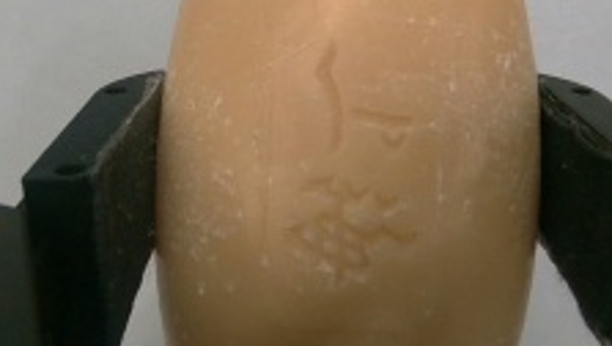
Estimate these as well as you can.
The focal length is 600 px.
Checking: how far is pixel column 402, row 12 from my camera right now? Somewhere near 8.3 centimeters.
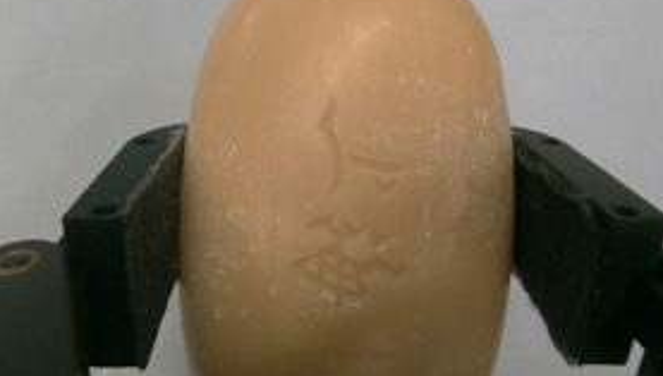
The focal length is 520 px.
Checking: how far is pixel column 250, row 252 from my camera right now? Somewhere near 8.3 centimeters.
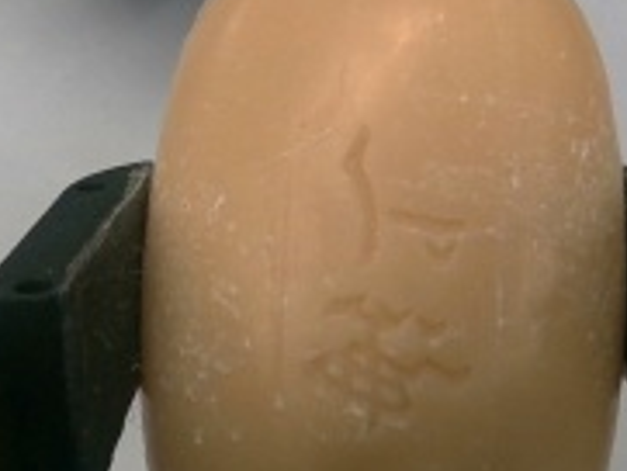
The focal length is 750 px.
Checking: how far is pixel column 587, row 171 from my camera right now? Somewhere near 8.9 centimeters.
